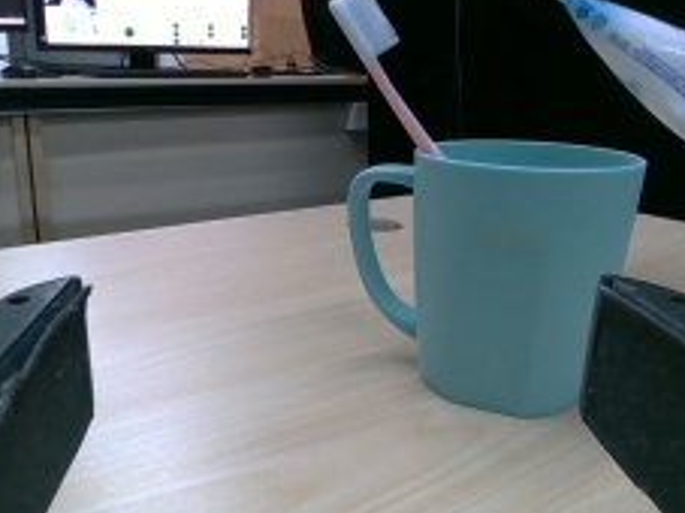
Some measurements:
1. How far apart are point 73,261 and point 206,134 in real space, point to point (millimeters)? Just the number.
1223
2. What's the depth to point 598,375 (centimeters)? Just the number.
9.9
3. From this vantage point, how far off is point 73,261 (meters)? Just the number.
0.439
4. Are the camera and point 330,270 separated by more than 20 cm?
yes
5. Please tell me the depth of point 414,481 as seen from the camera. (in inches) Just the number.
8.9
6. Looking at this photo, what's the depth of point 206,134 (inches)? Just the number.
63.5
